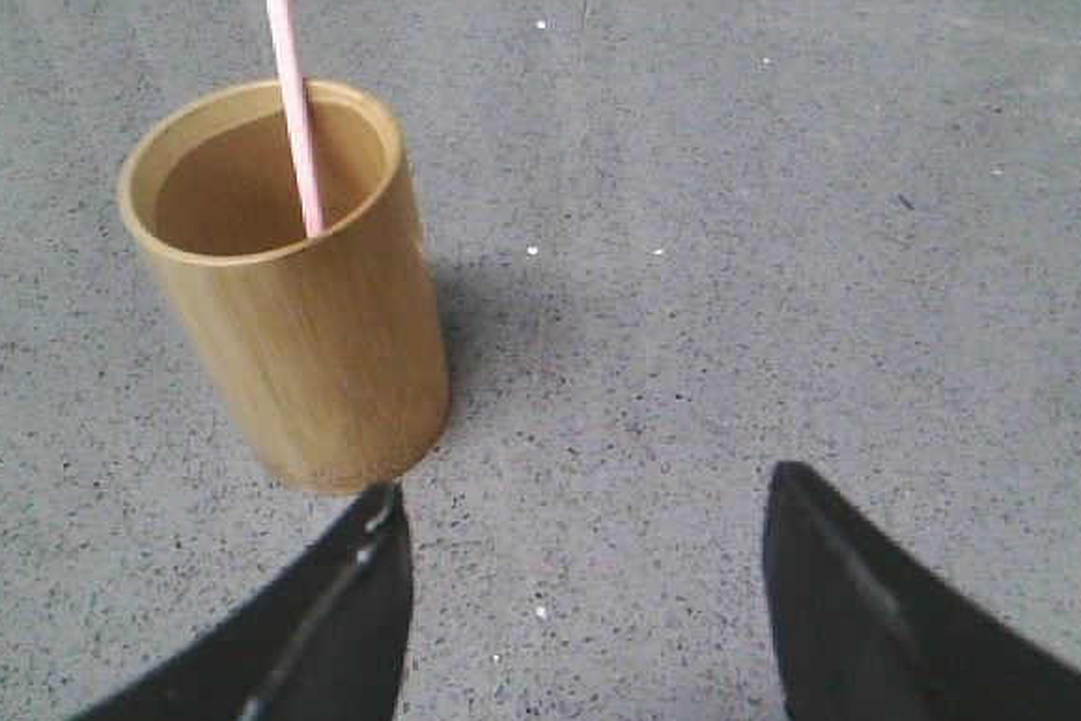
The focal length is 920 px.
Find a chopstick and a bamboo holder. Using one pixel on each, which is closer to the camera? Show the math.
Chopstick: pixel (284, 42), depth ~ 28.2 cm
Bamboo holder: pixel (297, 303), depth ~ 25.5 cm
Compare the depths: 25.5 < 28.2
Answer: bamboo holder
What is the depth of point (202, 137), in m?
0.289
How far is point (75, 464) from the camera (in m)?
0.347
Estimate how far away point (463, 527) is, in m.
0.329
